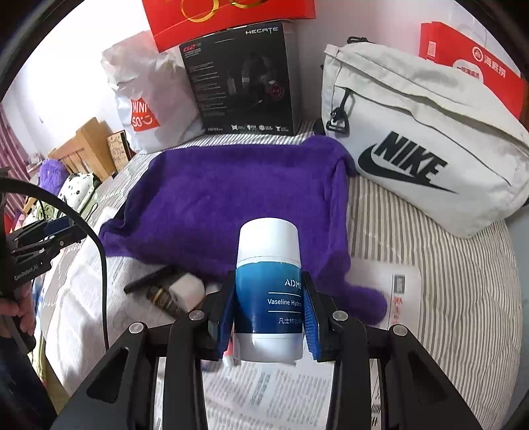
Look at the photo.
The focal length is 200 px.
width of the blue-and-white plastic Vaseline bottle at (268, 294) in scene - 3 centimetres
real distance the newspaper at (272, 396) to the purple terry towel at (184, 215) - 25 centimetres
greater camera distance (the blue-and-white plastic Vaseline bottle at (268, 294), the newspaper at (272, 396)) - the newspaper
